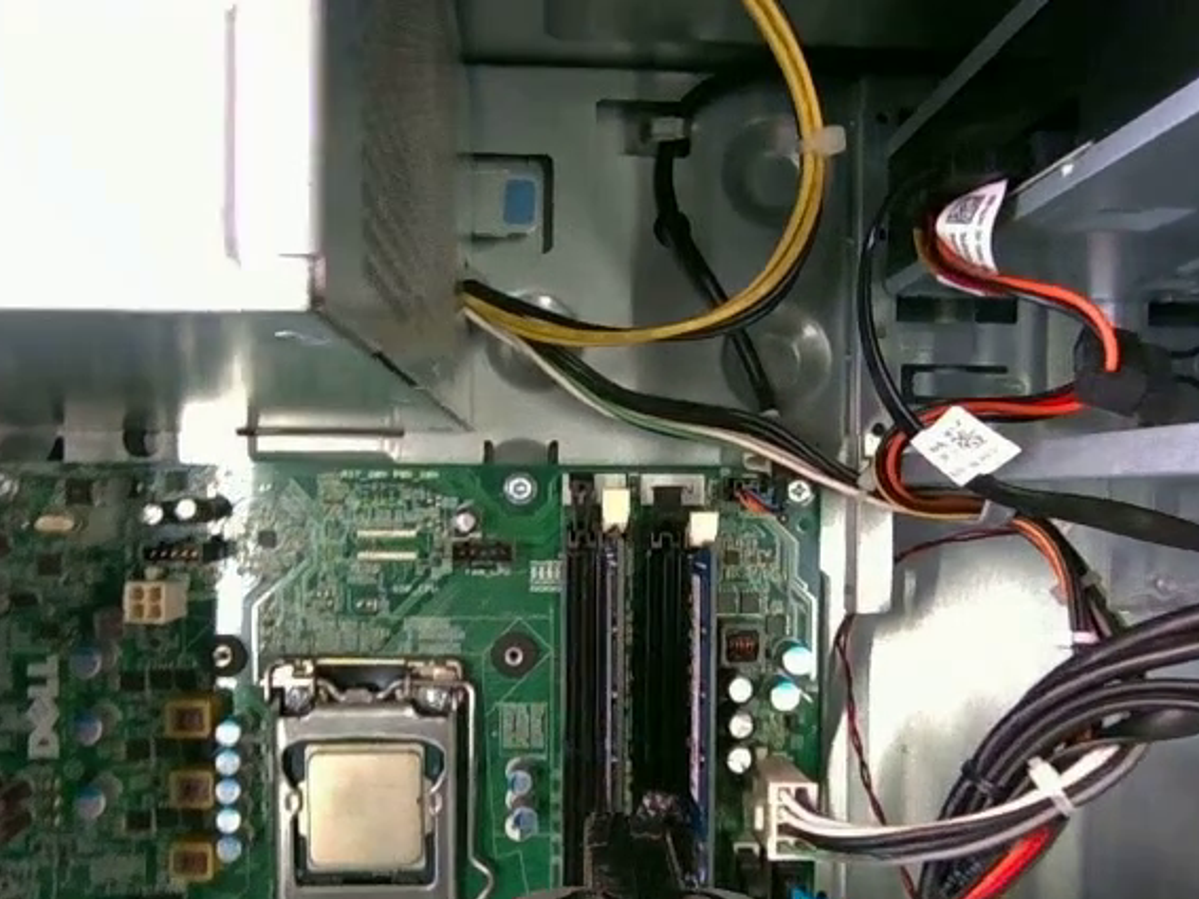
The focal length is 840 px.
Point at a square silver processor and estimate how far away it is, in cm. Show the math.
Location: (360, 787)
Opposite edges: (361, 746), (364, 871)
Size in pixels = sqrt((364 - 361)^2 + (871 - 746)^2) = 125 px
True size: about 3.2 cm
Depth = focal length * true size / size in pixels = 840 * 3.2 / 125 = 21.5 cm
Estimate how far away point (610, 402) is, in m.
0.210
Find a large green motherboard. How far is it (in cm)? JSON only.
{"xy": [256, 709], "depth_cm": 21.5}
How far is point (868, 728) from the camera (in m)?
0.233
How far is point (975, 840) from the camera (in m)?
0.171
